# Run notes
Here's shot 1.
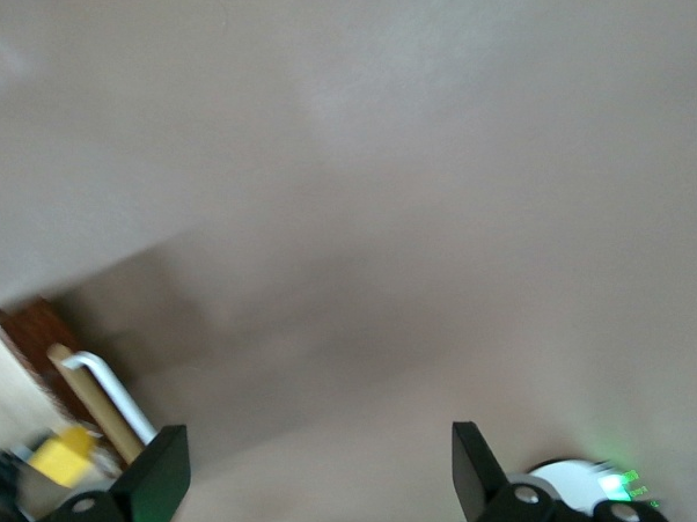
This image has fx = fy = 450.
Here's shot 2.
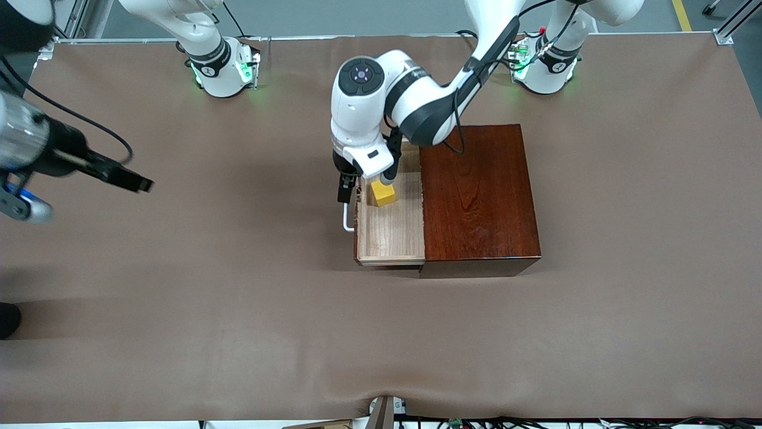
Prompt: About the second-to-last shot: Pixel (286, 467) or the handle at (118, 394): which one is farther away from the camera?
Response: Pixel (286, 467)

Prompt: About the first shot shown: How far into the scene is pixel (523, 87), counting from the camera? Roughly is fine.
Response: Around 54 cm

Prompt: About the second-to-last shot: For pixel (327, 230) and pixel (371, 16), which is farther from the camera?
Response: Pixel (327, 230)

